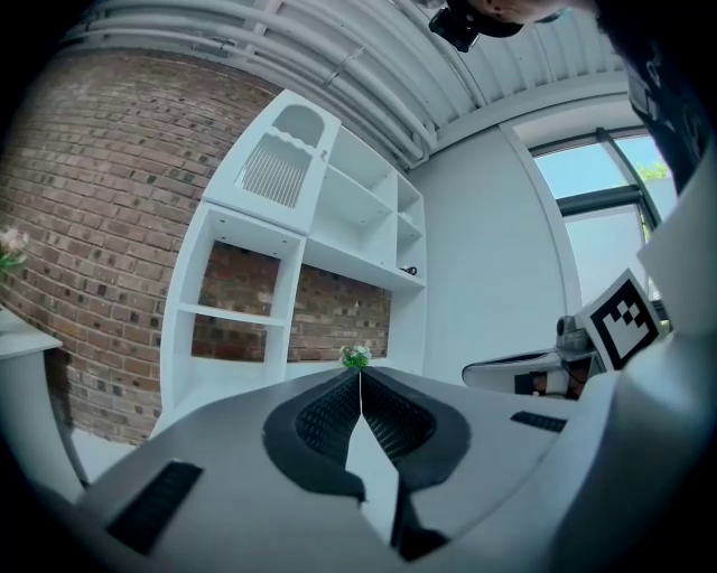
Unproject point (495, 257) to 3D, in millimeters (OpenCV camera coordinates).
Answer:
(853, -172, 876)

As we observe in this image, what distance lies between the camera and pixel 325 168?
0.518 m

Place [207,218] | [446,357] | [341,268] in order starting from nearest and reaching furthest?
[207,218], [341,268], [446,357]

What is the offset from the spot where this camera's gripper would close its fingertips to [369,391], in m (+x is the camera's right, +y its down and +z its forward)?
(-0.001, 0.013, -0.015)

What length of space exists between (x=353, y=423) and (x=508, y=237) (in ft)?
4.094

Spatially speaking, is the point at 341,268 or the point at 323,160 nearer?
the point at 323,160

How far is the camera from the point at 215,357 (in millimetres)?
492

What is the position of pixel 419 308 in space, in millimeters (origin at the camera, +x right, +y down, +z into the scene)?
(333, 124, 886)

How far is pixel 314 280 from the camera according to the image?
0.810 meters

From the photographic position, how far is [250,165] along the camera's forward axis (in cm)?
36.6

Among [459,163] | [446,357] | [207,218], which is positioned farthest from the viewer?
[459,163]

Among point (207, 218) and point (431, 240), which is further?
point (431, 240)

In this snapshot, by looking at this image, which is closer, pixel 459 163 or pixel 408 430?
pixel 408 430

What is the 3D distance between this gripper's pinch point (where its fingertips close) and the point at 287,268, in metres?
0.471

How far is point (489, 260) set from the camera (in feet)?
2.971

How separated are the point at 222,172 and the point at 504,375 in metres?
0.631

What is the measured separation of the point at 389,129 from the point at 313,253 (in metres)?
1.271

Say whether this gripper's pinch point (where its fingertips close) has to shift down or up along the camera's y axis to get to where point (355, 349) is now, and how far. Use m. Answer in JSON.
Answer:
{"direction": "down", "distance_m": 0.209}

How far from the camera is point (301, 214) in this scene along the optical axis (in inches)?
17.75

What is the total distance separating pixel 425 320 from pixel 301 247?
706 mm

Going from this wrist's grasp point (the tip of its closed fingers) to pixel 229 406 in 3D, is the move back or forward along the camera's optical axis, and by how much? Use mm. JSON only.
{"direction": "back", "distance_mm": 58}

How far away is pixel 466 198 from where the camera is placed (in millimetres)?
1075

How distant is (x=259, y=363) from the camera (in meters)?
0.534

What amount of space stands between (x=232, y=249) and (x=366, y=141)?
1.427 meters

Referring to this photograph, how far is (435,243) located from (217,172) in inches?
52.20

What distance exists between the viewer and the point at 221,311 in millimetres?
311

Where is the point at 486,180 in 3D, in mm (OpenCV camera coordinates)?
(955, -783, 959)
